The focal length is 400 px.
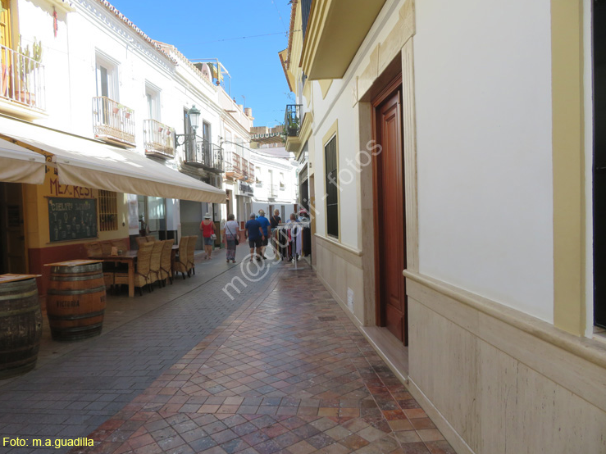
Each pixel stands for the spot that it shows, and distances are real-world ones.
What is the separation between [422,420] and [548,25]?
245 cm

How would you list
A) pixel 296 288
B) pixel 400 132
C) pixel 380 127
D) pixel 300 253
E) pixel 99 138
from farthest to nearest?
pixel 300 253
pixel 99 138
pixel 296 288
pixel 380 127
pixel 400 132

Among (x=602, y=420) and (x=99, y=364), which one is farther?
(x=99, y=364)

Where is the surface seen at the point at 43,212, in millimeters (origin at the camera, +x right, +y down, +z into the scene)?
(-5116, -284, 7846)

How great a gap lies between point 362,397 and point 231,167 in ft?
63.4

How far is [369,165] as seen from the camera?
4784 mm

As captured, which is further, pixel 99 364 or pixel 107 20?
pixel 107 20

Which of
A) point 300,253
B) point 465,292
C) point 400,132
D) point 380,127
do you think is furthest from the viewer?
point 300,253

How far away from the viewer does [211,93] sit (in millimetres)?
19091

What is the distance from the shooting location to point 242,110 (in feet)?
96.2

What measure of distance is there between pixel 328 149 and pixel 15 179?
16.1ft

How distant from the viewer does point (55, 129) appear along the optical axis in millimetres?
8475

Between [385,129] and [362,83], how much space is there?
2.10 feet

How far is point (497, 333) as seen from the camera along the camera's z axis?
193 centimetres

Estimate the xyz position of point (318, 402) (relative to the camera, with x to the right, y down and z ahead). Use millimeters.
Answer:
(121, 1361, 3091)

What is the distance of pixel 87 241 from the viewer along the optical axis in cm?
911

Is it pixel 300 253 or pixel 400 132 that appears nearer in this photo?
pixel 400 132

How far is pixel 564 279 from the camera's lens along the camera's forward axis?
1516 mm

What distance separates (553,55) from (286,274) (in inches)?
362

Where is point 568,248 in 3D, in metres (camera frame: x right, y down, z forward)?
(0.99, 0.08, 1.49)

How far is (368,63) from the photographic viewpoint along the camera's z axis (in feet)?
14.5

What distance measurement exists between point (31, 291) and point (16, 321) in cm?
30

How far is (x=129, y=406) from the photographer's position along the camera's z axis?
312cm
